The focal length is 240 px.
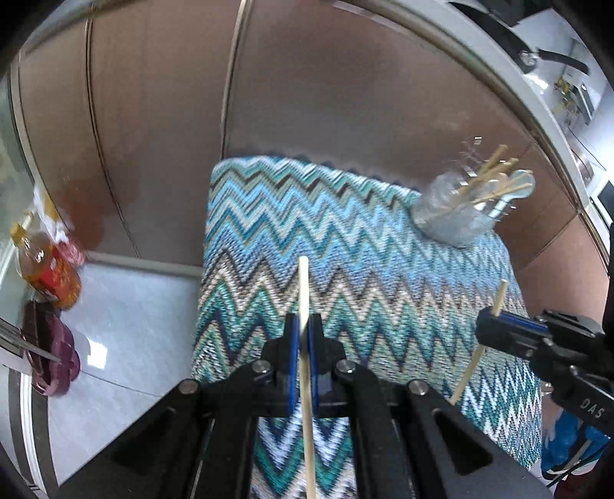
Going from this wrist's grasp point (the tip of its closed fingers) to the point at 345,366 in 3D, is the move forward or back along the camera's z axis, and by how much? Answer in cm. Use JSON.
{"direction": "back", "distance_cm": 5.2}

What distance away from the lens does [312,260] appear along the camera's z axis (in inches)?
10.07

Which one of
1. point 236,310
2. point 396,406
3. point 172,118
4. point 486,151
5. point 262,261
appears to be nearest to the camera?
point 396,406

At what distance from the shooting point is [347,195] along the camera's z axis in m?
0.339

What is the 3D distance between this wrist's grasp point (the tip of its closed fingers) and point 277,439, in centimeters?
11.7

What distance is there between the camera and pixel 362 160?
0.371 metres

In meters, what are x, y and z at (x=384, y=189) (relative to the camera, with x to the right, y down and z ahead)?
(0.139, -0.118, 0.378)

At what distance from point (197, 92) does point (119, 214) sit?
14.49 inches

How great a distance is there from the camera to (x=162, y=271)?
2.140 feet

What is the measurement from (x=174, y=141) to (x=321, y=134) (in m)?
0.241

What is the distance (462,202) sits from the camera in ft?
0.883

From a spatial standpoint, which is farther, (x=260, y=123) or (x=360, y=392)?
(x=260, y=123)

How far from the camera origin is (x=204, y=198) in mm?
422

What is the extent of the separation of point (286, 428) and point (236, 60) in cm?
41.0

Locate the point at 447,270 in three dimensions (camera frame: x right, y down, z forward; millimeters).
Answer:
(220, 18, 314)

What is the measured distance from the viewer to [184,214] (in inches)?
17.90

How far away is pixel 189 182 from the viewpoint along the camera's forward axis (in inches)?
15.23

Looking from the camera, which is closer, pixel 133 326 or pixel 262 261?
pixel 262 261

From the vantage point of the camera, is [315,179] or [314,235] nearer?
[314,235]

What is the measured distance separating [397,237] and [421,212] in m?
0.065

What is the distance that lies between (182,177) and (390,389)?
442mm

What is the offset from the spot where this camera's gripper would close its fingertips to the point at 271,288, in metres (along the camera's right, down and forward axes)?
(-0.031, -0.006, 0.093)

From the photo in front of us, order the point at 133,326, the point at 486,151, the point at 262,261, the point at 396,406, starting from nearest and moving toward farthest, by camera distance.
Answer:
the point at 396,406 → the point at 262,261 → the point at 486,151 → the point at 133,326

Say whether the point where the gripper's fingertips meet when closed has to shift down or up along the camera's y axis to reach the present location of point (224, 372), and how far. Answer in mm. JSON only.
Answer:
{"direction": "down", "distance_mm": 57}

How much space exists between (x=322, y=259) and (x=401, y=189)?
244mm

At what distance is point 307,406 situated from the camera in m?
0.106

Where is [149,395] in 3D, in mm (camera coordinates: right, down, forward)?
(-431, 381, 466)
